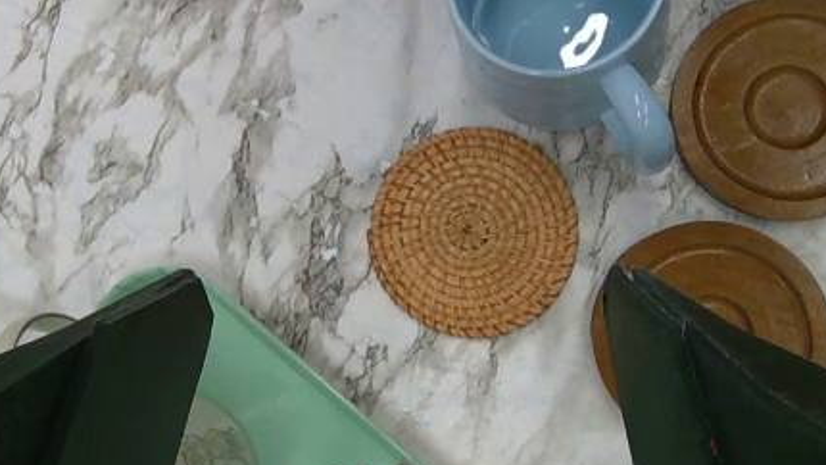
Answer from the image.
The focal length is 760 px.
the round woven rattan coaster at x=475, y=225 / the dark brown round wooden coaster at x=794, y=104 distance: 16.5cm
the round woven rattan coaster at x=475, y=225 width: 10.5cm
